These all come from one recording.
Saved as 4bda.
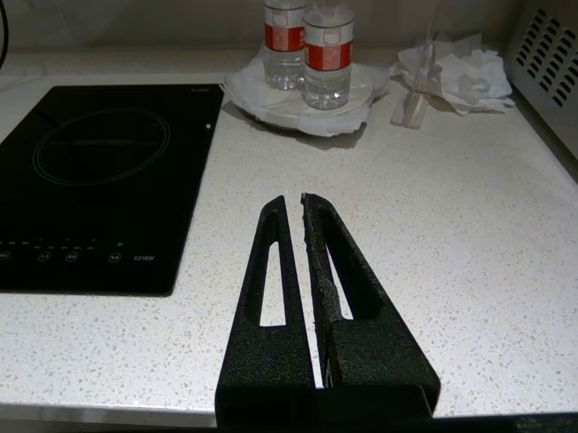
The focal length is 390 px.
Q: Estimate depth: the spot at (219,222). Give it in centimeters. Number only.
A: 43
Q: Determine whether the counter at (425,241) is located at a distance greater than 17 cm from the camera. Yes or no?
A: Yes
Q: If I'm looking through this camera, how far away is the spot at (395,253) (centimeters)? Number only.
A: 41
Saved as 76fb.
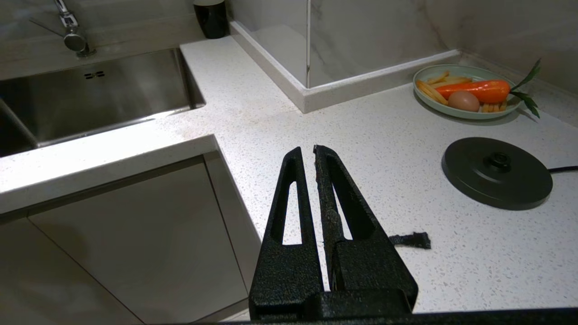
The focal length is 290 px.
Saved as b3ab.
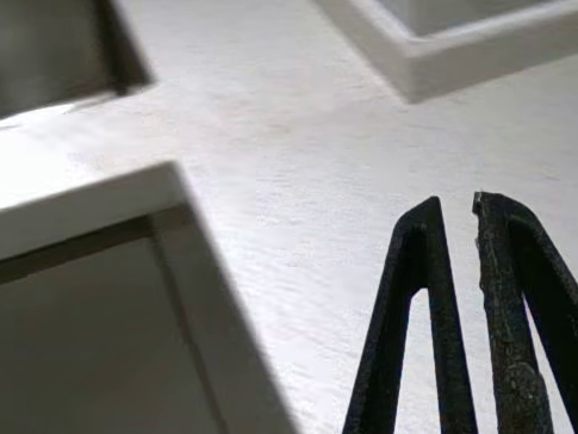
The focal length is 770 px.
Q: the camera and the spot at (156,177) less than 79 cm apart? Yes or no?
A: Yes
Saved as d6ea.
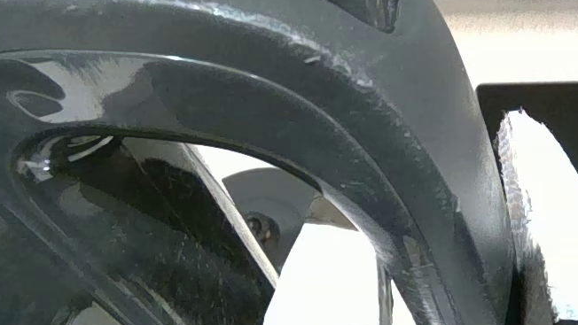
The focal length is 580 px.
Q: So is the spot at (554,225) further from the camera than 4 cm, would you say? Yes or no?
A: Yes
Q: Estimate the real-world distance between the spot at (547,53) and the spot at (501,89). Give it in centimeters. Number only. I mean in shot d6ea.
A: 7
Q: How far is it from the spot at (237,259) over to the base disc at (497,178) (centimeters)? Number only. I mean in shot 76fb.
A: 68
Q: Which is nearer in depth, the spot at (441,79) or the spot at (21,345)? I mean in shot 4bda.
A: spot at (21,345)
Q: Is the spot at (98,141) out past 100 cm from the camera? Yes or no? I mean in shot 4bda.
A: No
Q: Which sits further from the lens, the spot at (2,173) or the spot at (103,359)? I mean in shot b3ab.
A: spot at (103,359)
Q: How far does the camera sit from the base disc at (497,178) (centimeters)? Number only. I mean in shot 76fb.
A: 40
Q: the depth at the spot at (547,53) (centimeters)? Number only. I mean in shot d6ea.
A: 54
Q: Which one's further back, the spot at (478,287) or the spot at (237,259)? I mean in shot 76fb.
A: spot at (237,259)
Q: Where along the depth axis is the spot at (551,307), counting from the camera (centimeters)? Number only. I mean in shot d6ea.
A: 7
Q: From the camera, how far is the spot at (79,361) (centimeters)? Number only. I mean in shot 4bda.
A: 32
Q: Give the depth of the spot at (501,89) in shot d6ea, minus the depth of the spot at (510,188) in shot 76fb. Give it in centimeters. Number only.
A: 13
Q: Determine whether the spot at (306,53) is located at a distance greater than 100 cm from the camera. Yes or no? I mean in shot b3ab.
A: No
